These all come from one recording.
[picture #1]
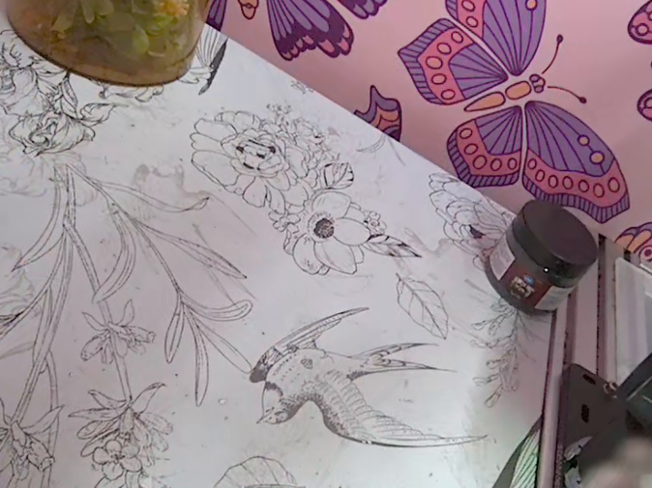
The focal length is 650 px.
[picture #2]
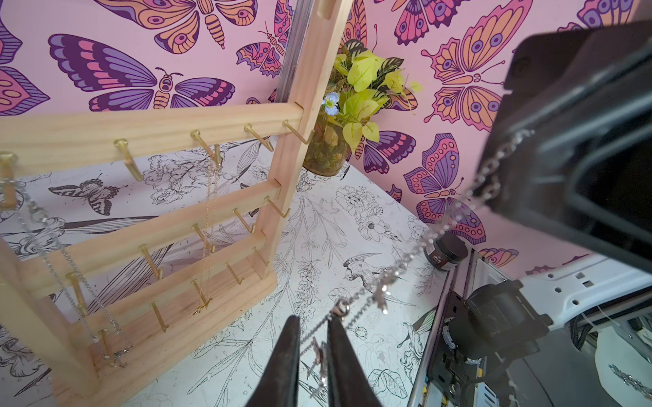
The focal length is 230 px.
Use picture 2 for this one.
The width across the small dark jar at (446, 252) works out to 9.1cm.
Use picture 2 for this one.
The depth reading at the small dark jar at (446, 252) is 50.5cm.
